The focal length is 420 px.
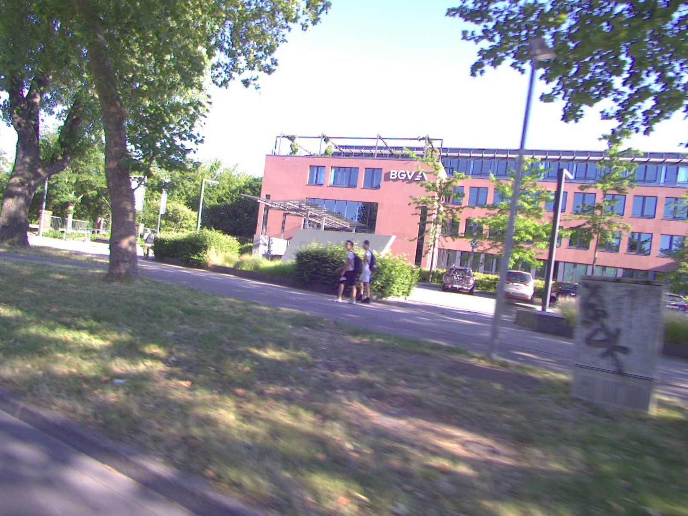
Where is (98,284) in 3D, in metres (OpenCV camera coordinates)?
(-5.90, 0.61, 10.09)

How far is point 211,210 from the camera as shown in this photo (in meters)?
65.9

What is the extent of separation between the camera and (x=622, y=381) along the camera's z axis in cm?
453

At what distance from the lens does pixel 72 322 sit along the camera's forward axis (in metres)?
6.27

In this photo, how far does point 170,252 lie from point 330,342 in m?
16.4

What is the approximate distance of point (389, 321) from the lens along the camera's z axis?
32.0ft

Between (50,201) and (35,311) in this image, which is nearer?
(35,311)

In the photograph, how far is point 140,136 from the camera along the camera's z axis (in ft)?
33.6

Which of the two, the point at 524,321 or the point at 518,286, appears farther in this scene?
the point at 518,286

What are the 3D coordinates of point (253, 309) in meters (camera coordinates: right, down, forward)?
(-1.87, 1.02, 8.66)

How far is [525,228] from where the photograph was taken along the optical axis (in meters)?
28.1

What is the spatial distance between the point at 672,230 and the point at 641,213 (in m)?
3.13

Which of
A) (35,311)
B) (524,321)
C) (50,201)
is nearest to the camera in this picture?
(35,311)

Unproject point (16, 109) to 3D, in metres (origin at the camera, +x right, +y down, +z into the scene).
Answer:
(-13.12, -5.69, 16.88)

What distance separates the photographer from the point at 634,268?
45459 mm

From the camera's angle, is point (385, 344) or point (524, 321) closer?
point (385, 344)

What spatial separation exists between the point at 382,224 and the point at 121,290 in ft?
131

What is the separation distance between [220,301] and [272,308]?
1151mm

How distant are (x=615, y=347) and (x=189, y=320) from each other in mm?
6228

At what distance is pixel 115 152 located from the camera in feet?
32.5

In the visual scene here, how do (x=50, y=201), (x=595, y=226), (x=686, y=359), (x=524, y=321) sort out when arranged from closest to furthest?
(x=686, y=359), (x=524, y=321), (x=595, y=226), (x=50, y=201)

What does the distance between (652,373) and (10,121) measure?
72.6 ft

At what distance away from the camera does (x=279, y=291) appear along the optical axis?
44.9ft
